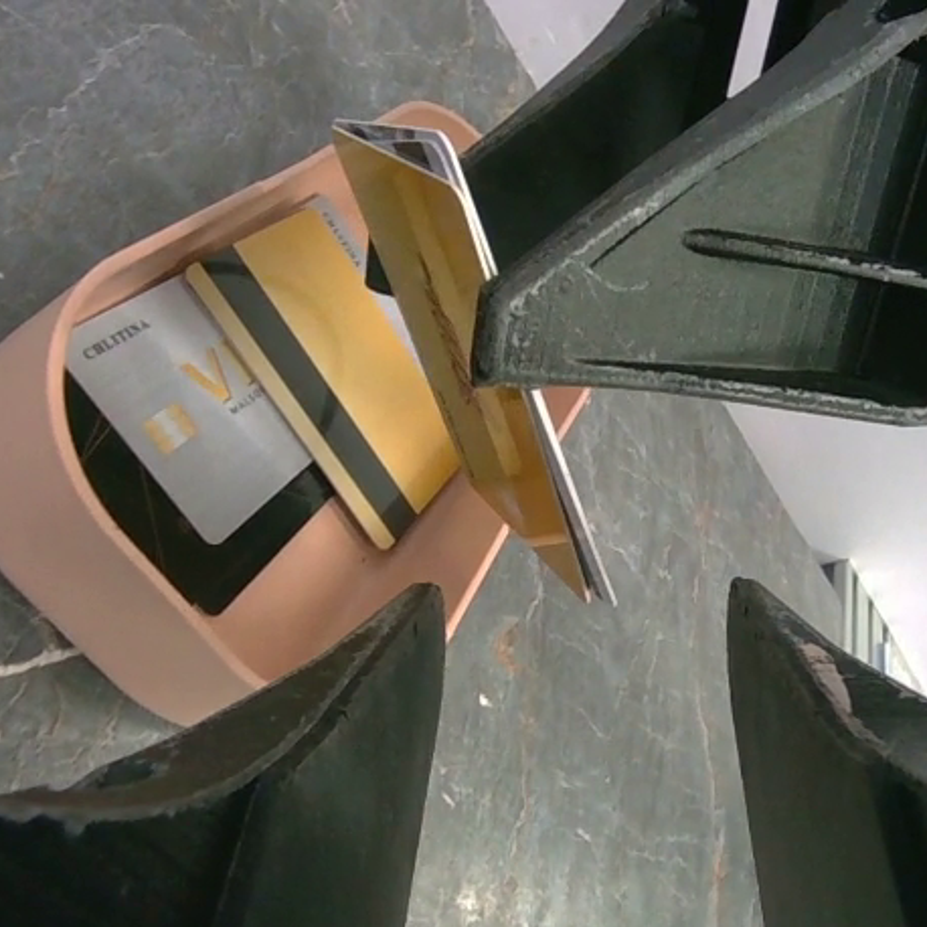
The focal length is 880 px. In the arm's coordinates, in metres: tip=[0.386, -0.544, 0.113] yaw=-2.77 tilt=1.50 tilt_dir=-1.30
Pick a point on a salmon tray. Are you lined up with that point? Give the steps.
Salmon tray: at (27, 488)
Spot straight below the gripper: (242, 710)
Gap right in the image ≈ -0.067 m
Gap up in the image ≈ 0.013 m
Image right, in the arm's axes = (cos(yaw), sin(yaw)) = (cos(-2.77), sin(-2.77)) = (-0.932, -0.363)
Image up, in the arm's axes = (-sin(yaw), cos(yaw)) = (0.363, -0.932)
Move = gap right × image right + gap up × image up = -0.067 × (-0.932, -0.363) + 0.013 × (0.363, -0.932) = (0.067, 0.012) m
New position = tip + move = (0.386, -0.544) + (0.067, 0.012) = (0.453, -0.532) m
Length of the move = √(0.067² + 0.012²) = 0.068 m
Lined up (within 0.02 m)? 0.068 ≥ 0.02, so no
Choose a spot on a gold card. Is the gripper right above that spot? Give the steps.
Gold card: at (417, 266)
Spot straight below the gripper: (242, 710)
Gap right in the image ≈ -0.044 m (as if seen from straight overhead; perspective puts the point's pixel right of the landing spot)
Gap up in the image ≈ 0.044 m
Image right, in the arm's axes = (cos(yaw), sin(yaw)) = (cos(-2.77), sin(-2.77)) = (-0.932, -0.363)
Image up, in the arm's axes = (-sin(yaw), cos(yaw)) = (0.363, -0.932)
Move = gap right × image right + gap up × image up = -0.044 × (-0.932, -0.363) + 0.044 × (0.363, -0.932) = (0.057, -0.025) m
New position = tip + move = (0.386, -0.544) + (0.057, -0.025) = (0.443, -0.569) m
Length of the move = √(0.057² + (-0.025)²) = 0.062 m
Lined up (within 0.02 m)? 0.062 ≥ 0.02, so no
